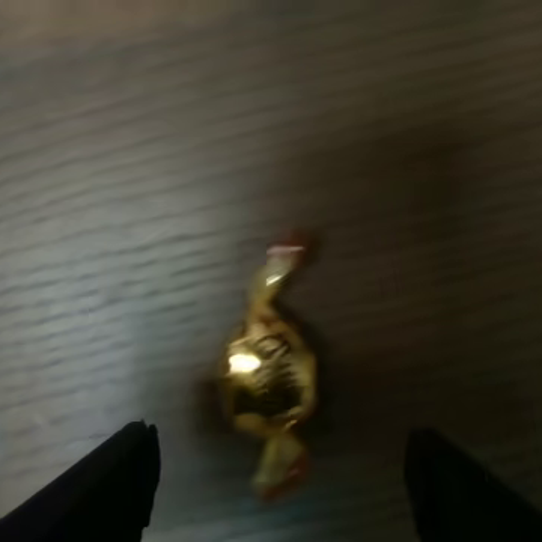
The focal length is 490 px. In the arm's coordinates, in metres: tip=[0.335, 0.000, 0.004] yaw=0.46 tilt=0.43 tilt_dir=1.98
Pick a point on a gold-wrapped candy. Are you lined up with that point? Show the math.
Gold-wrapped candy: pixel (268, 375)
Going straight down, the gripper lands at: (288, 416)
Error right in the picture: about -0.005 m
Error up in the picture: about 0.009 m
Picture right, in the arm's axes = (cos(yaw), sin(yaw)) = (cos(0.46), sin(0.46)) = (0.896, 0.444)
Picture up, in the arm's axes = (-sin(yaw), cos(yaw)) = (-0.444, 0.896)
Move = error right * picture right + error up * picture up = -0.005 * (0.896, 0.444) + 0.009 * (-0.444, 0.896) = (-0.008, 0.006) m
Target = tip + move = (0.335, 0.000) + (-0.008, 0.006) = (0.327, 0.006) m
Distance to move = sqrt((-0.008)^2 + 0.006^2) = 0.010 m
Lined up (within 0.02 m)? 0.010 < 0.02, so yes
